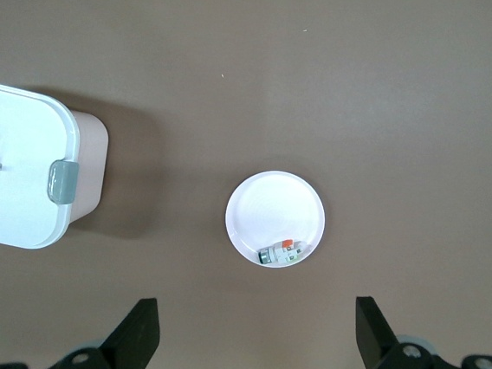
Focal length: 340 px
Moving the lid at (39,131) which way, left or right, would make it less off-centre in the picture?
right
Would a gripper entering from the left border of the photo reach the lid sooner than one entering from the right border?
yes
